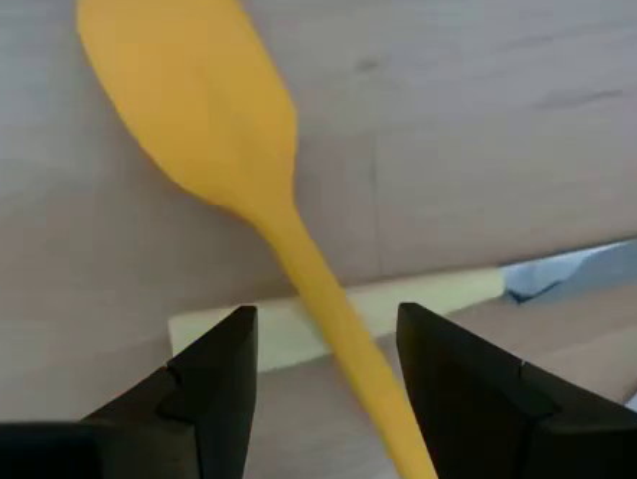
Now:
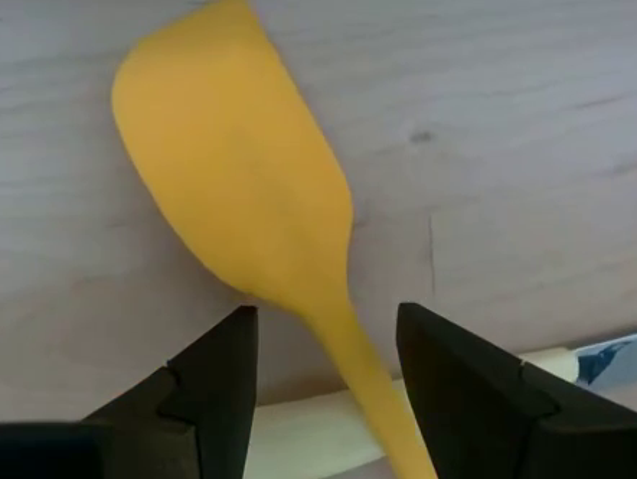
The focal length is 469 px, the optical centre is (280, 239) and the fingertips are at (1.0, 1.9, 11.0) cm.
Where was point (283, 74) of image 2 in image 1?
[237, 8]
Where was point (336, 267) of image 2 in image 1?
[284, 180]
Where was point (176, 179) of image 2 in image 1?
[141, 102]
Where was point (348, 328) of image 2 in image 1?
[297, 237]
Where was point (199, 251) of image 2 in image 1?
[164, 164]
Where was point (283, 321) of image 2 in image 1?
[235, 226]
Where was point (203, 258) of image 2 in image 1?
[168, 171]
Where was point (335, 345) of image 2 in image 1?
[284, 252]
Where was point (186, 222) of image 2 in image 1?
[151, 139]
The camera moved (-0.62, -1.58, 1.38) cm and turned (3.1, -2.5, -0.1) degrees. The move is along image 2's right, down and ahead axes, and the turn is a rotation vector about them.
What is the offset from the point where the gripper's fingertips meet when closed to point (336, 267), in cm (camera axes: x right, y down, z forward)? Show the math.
Match in image 1: (284, 180)
Lens distortion: small
Without the rotation = (284, 180) rotated by (-3.1, 2.5, 0.1) degrees = (304, 206)
Parallax in y = 206 - 267 = -61 px
Pixels from centre = 206 - 239 = -33 px
Depth = (focal length × move down - pixels from centre × move ahead) / parallax = (469 × (-1.58) - (-33) × 1.38) / (-61) = (-741.02 - (-45.54)) / (-61) = -695.48 / (-61) = 11.4 cm
Right of the camera = (x - centre x) × depth / focal length = (336 - 280) × 11.4 / 469 = 1.4 cm
Down from the camera = (y - centre y) × depth / focal length = (267 - 239) × 11.4 / 469 = 0.7 cm
Offset = (right, down, depth) - fingertips = (1.4, 0.7, 11.4) - (1.0, 1.9, 11.0) = (0.4, -1.2, 0.4) cm
Would closing now pinch that exact spot? maybe
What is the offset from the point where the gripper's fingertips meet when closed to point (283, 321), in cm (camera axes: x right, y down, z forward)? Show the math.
Match in image 1: (235, 226)
Lens distortion: small
Without the rotation = (235, 226) rotated by (-3.1, 2.5, 0.1) degrees = (256, 251)
Parallax in y = 251 - 321 = -70 px
Pixels from centre = 251 - 239 = 12 px
Depth = (focal length × move down - pixels from centre × move ahead) / parallax = (469 × (-1.58) - 12 × 1.38) / (-70) = (-741.02 - 16.56) / (-70) = -757.58 / (-70) = 10.8 cm
Right of the camera = (x - centre x) × depth / focal length = (283 - 280) × 10.8 / 469 = 0.1 cm
Down from the camera = (y - centre y) × depth / focal length = (321 - 239) × 10.8 / 469 = 1.9 cm
Offset = (right, down, depth) - fingertips = (0.1, 1.9, 10.8) - (1.0, 1.9, 11.0) = (-0.9, 0.0, -0.2) cm
Would closing now pinch that exact spot? yes
